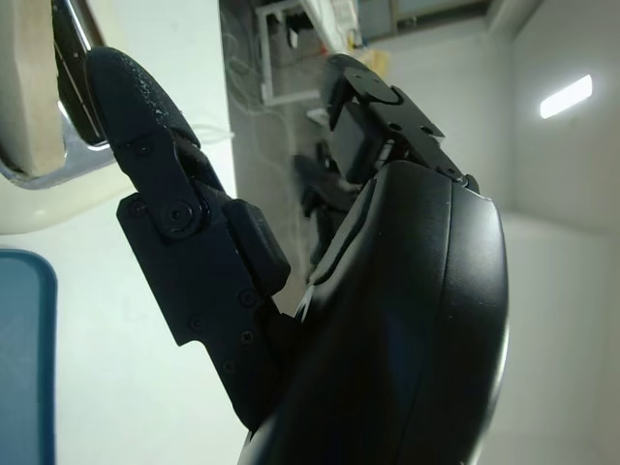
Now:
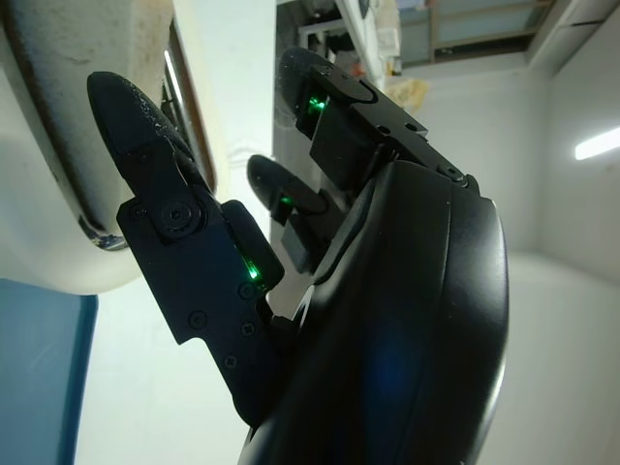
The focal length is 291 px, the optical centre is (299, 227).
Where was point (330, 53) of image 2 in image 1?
[292, 34]
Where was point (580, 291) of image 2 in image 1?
[555, 243]
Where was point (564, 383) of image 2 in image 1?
[548, 331]
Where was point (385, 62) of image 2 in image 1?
[344, 36]
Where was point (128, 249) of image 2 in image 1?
[51, 191]
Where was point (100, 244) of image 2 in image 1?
[19, 184]
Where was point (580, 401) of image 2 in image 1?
[566, 347]
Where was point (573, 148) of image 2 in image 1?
[537, 105]
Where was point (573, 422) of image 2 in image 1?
[561, 368]
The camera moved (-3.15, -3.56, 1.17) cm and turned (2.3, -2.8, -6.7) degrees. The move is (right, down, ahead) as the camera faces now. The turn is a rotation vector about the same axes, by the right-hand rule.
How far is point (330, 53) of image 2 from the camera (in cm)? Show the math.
In image 1: (292, 34)
Lens distortion: small
Without the rotation = (292, 34) rotated by (-2.3, 2.8, 6.7) degrees = (328, 51)
Disparity in x = 328 - 330 = -2 px, too small to triangulate
Estimated depth ≈ 279.5 cm
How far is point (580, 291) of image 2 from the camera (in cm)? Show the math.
In image 1: (555, 243)
Lens distortion: small
Without the rotation = (555, 243) rotated by (-2.3, 2.8, 6.7) degrees = (578, 288)
Disparity in y = 288 - 291 = -3 px, too small to triangulate
Estimated depth ≈ 286.0 cm
